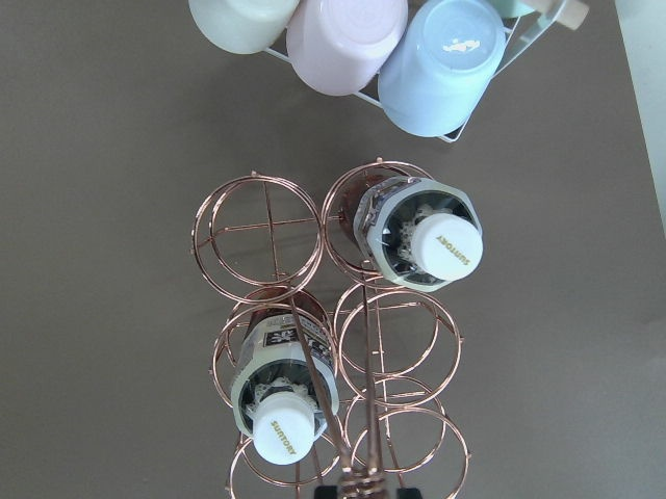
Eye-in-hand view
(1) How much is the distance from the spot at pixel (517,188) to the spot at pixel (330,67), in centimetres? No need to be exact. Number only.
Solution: 24
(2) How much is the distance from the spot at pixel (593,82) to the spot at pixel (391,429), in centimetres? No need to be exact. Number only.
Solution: 39
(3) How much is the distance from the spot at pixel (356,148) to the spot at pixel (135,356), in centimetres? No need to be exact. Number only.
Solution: 31
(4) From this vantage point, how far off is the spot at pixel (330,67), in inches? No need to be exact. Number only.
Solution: 12
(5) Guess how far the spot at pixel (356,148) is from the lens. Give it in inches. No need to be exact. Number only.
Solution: 18
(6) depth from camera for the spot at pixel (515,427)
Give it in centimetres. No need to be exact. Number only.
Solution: 51
